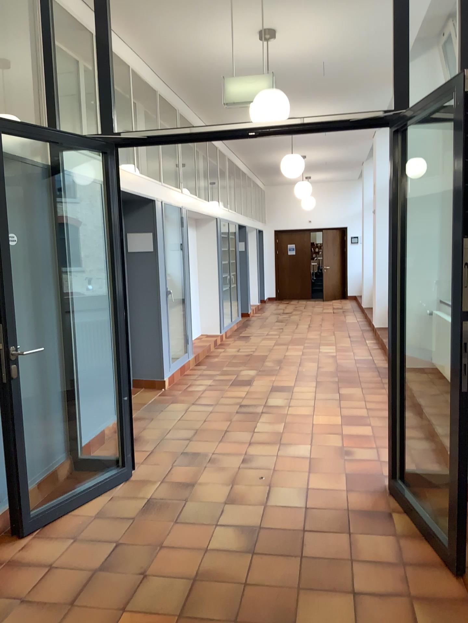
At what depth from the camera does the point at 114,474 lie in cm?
348

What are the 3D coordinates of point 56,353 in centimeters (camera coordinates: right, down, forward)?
(-123, 34, 361)

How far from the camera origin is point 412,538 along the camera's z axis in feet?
9.05

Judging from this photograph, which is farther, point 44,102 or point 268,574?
point 44,102

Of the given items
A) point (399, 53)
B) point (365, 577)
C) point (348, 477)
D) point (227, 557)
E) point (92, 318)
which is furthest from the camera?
point (92, 318)

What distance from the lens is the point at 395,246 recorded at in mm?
3148

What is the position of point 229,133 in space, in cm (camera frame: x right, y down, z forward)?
(-3, -113, 341)

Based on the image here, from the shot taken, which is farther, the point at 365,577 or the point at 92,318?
the point at 92,318

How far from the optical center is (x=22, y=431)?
2.88m

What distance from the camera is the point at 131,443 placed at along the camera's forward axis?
3770 millimetres

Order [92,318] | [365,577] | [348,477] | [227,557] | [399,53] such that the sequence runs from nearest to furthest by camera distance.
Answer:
[365,577]
[227,557]
[399,53]
[348,477]
[92,318]

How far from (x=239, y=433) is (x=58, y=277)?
6.36ft

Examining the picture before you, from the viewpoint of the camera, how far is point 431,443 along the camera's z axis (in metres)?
4.01

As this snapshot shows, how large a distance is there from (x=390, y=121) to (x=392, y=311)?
1.13 m

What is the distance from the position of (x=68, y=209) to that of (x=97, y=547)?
2.27 m

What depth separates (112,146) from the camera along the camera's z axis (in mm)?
3445

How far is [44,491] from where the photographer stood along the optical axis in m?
3.31

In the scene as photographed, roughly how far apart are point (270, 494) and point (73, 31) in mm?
3890

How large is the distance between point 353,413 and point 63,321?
8.85 ft

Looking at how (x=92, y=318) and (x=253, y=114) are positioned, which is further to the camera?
(x=92, y=318)

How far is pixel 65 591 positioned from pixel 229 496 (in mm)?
1137

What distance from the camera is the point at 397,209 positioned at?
3.09 meters

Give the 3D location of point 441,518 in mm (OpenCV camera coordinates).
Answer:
(1120, 1151, 2791)
